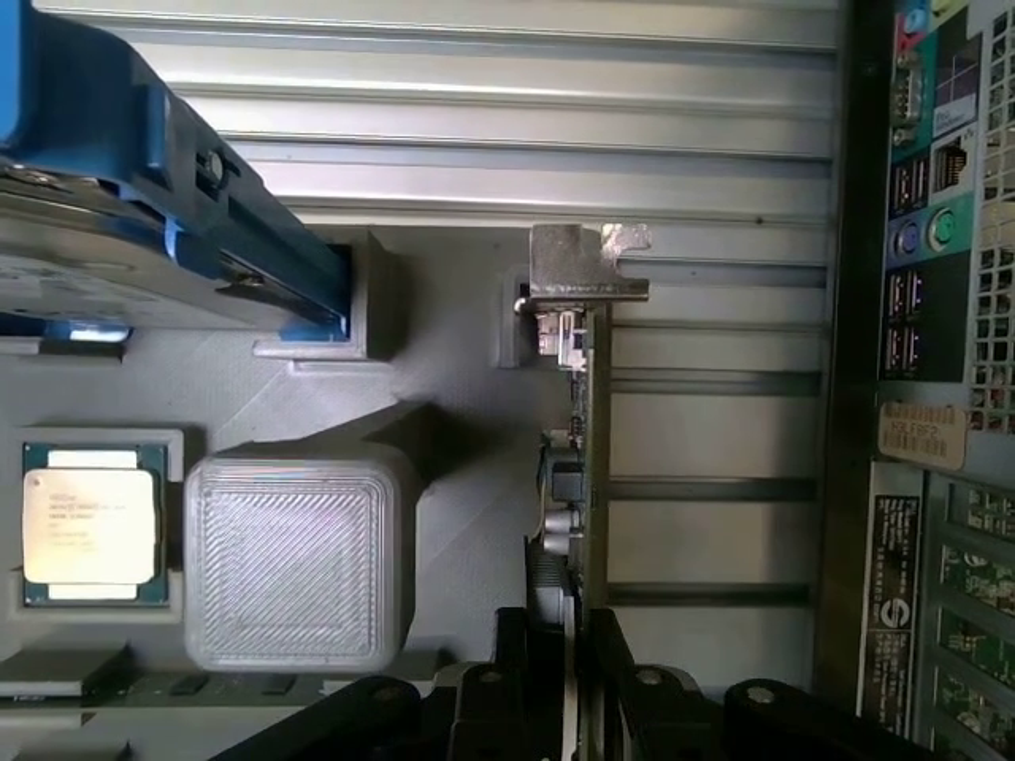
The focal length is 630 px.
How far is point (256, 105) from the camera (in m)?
0.221
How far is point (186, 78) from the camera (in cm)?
22.1
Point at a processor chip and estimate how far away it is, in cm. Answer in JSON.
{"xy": [89, 530], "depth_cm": 20.1}
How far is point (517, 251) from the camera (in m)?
0.220
